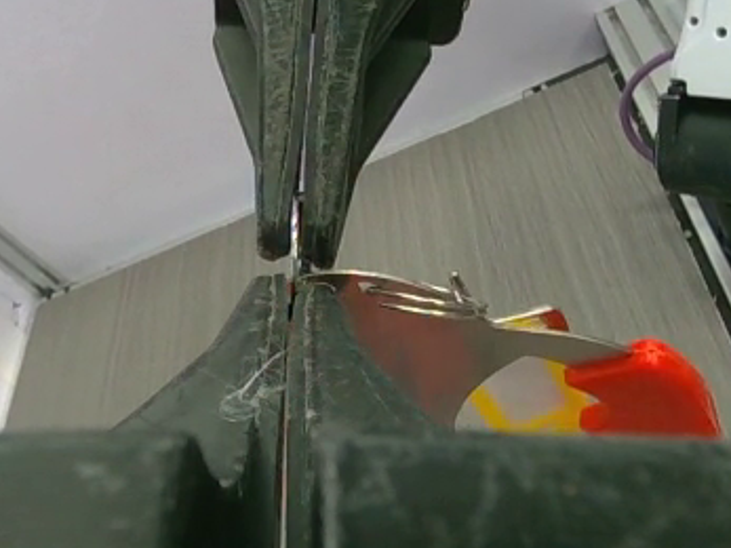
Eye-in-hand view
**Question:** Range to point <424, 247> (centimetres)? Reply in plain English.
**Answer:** Judging by eye, point <424, 247> is 73.6 cm from the camera.

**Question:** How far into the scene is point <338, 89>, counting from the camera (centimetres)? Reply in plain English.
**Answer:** Point <338, 89> has a depth from the camera of 14.4 cm.

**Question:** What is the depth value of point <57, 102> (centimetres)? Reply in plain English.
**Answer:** From the viewpoint of this photo, point <57, 102> is 82.4 cm away.

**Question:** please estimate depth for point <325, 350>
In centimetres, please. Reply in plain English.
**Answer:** From the lens, point <325, 350> is about 10.7 cm away.

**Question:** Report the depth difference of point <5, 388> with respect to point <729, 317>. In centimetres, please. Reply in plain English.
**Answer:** Point <5, 388> is more remote from the camera than point <729, 317> by 33.5 cm.

